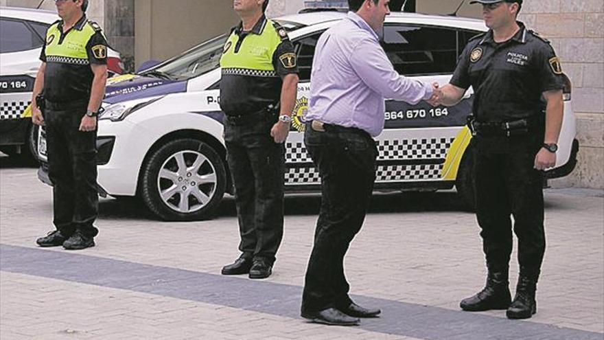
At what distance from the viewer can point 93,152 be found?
49.7ft

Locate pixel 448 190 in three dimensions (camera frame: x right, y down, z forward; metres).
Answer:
(1.41, 0.20, 20.17)

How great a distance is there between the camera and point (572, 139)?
59.9ft

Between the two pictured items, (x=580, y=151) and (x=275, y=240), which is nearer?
(x=275, y=240)

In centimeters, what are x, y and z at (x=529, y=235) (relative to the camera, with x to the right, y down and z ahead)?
(127, 36, 1167)

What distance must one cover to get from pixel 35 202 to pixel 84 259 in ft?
15.4

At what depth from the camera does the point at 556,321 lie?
11478 millimetres

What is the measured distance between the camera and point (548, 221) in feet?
58.0

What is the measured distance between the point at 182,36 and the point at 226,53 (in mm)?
20922

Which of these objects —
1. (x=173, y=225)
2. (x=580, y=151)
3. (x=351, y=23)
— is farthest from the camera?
(x=580, y=151)

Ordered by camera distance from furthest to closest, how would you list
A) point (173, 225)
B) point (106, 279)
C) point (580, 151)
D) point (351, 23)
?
point (580, 151) → point (173, 225) → point (106, 279) → point (351, 23)

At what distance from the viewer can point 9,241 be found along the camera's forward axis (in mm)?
15633

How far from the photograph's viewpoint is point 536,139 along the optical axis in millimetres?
11625

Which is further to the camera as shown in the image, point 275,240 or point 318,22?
point 318,22

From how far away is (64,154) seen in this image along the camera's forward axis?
15.3 m

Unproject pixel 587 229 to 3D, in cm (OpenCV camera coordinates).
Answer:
(232, 48, 1705)

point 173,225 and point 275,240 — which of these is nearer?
point 275,240

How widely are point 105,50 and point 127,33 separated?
18.6 meters

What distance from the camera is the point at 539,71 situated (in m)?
11.4

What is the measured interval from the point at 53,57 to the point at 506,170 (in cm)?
447

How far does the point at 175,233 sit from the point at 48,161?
129 centimetres

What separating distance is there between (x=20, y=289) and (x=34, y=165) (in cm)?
1122

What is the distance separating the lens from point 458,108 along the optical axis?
57.9ft
